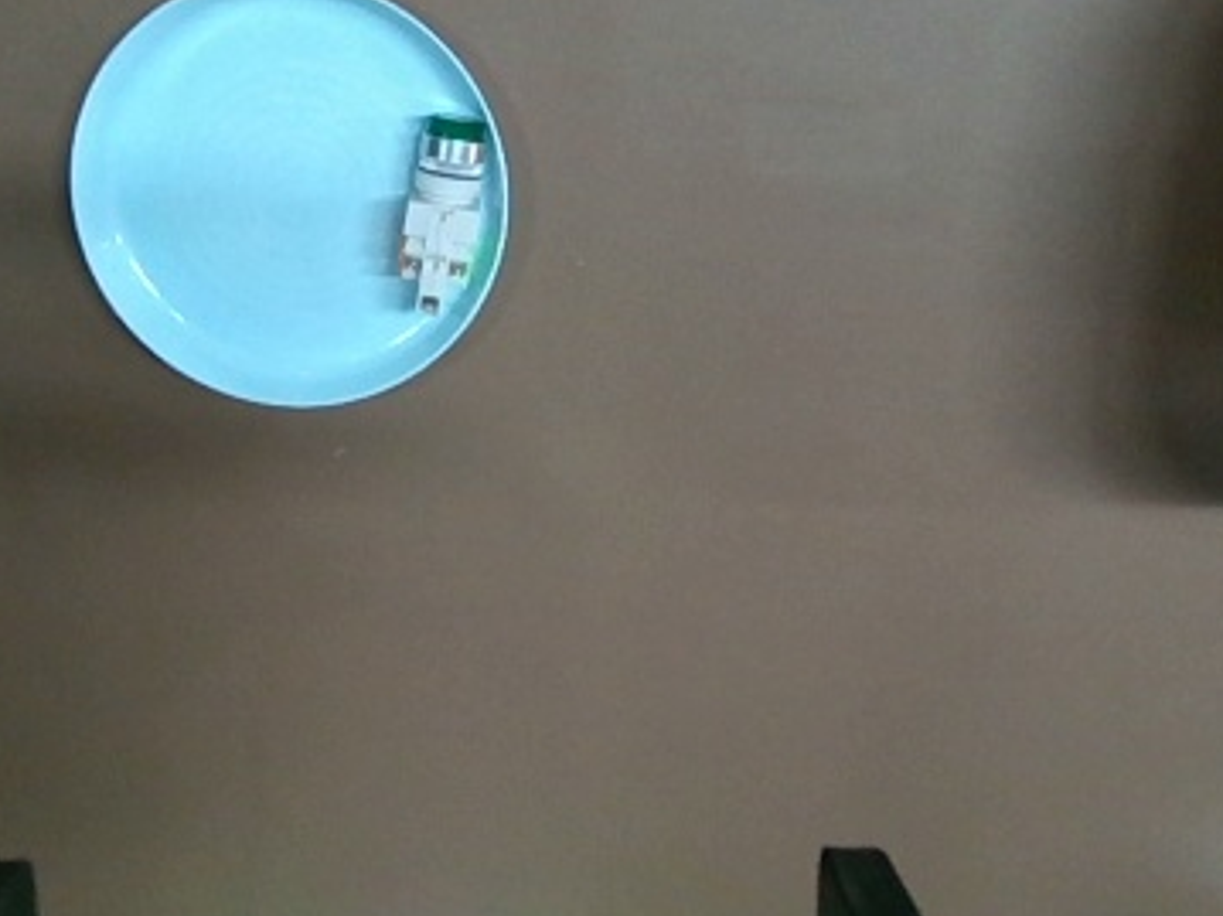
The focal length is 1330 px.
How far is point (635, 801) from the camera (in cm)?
67.0
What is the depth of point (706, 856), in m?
0.680
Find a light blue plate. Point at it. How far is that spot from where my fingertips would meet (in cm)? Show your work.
Where the fingertips would meet: pixel (436, 884), depth ≈ 16.4 cm
Light blue plate: pixel (246, 131), depth ≈ 56.2 cm
Forward = object depth − fingertip depth = 56.2 − 16.4 = 39.8 cm
Right of the fingertips ≈ -10.5 cm
Down from the fingertips ≈ -17.0 cm
Distance = √(forward² + right² + down²) = √(39.8² + (-10.5)² + (-17.0)²) = 44.5 cm
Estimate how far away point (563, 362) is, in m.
0.597
